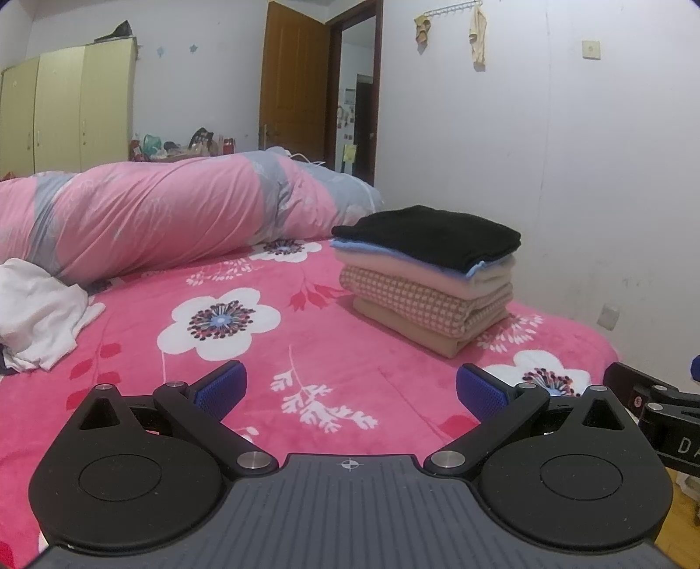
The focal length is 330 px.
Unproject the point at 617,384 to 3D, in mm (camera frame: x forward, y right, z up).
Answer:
(125, 138, -49)

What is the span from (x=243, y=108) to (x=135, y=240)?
2.08m

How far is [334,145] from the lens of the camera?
2.72 metres

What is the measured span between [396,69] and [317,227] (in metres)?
1.45

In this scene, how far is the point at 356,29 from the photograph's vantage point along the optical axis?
2168mm

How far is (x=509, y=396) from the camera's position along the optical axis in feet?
0.33

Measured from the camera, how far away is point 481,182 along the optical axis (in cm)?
146.9

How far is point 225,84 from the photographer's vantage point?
208.4cm

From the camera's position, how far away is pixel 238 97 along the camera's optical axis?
217.8cm

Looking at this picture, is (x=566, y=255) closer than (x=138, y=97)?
Yes

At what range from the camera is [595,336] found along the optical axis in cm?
54.2

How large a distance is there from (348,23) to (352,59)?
353 millimetres

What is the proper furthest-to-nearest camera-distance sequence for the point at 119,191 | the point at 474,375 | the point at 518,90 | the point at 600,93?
the point at 518,90 → the point at 600,93 → the point at 119,191 → the point at 474,375

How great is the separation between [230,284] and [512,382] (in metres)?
0.63

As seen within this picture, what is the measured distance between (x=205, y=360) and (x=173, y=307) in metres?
0.21

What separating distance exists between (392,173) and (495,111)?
0.86 meters

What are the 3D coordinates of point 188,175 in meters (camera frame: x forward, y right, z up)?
(0.727, -0.416, 0.291)

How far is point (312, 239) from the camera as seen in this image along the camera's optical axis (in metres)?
1.07

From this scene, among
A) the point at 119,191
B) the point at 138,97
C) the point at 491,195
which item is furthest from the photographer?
the point at 138,97

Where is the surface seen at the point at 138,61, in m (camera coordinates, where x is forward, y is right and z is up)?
(1.617, -1.597, 1.708)

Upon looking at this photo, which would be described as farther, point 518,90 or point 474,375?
point 518,90

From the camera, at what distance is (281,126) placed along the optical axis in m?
2.20

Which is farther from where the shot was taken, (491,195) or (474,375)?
(491,195)
